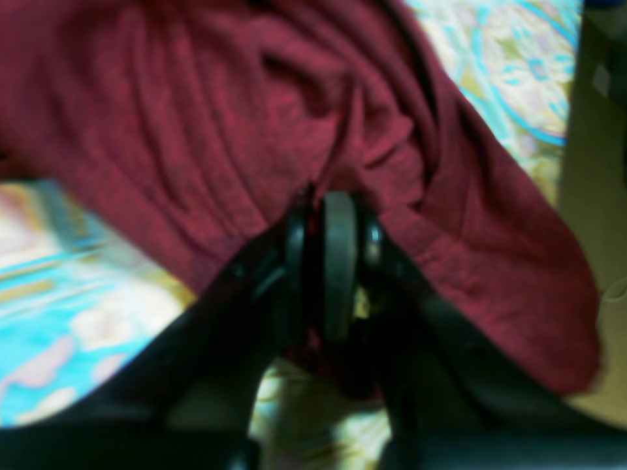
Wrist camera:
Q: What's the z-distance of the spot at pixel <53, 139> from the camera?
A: Roughly 9.5 cm.
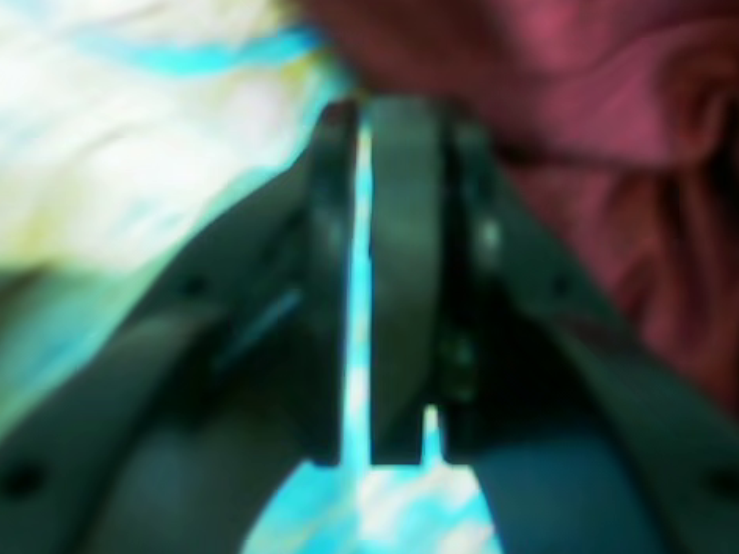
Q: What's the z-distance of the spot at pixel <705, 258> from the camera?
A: Roughly 17.8 cm.
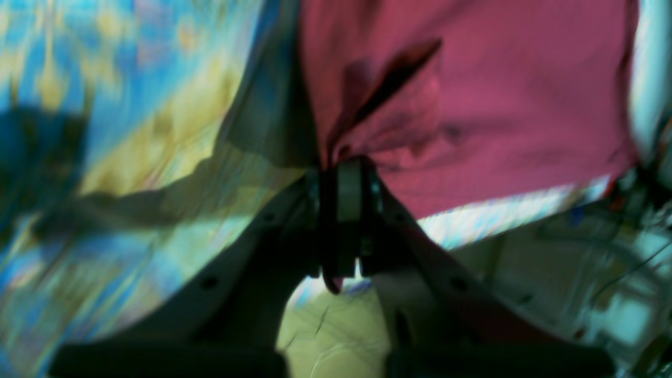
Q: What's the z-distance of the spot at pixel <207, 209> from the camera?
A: Roughly 15.1 cm.
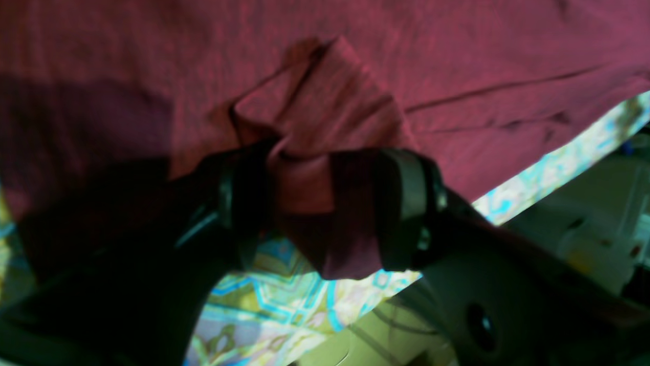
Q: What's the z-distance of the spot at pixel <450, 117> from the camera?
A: Roughly 15.5 cm.
